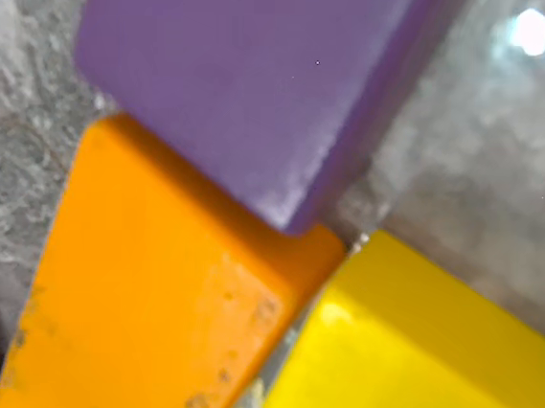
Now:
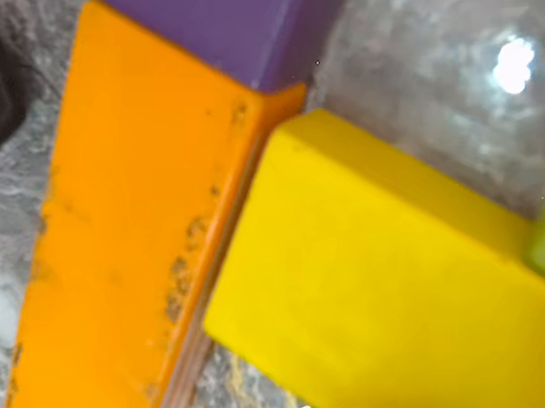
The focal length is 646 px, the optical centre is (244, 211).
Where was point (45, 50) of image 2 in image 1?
[44, 111]
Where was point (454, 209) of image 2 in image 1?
out of view
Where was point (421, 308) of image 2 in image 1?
out of view
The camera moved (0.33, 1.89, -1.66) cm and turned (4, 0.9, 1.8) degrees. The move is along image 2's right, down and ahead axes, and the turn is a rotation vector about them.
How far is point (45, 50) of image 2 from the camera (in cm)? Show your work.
Match in image 1: (44, 111)
Lens distortion: small, but non-square pixels can throw off triangulation
Depth: about 10.6 cm
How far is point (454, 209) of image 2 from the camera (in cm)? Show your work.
Match in image 1: out of view, so can't triangulate
Depth: about 7.3 cm
